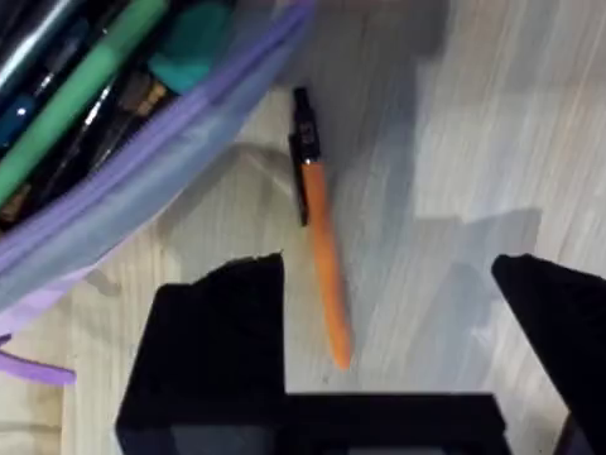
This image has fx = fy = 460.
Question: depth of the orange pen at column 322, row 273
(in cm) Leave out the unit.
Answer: 23.1

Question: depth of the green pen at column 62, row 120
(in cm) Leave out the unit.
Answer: 16.1

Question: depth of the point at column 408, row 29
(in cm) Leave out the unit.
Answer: 21.1

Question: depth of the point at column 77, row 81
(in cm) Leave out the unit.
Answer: 15.8

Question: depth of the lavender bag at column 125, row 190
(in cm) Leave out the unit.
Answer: 12.6

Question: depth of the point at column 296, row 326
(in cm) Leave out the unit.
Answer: 24.4

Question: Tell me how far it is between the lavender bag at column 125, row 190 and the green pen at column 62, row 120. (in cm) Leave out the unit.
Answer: 5.8

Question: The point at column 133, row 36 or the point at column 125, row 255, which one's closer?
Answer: point at column 133, row 36

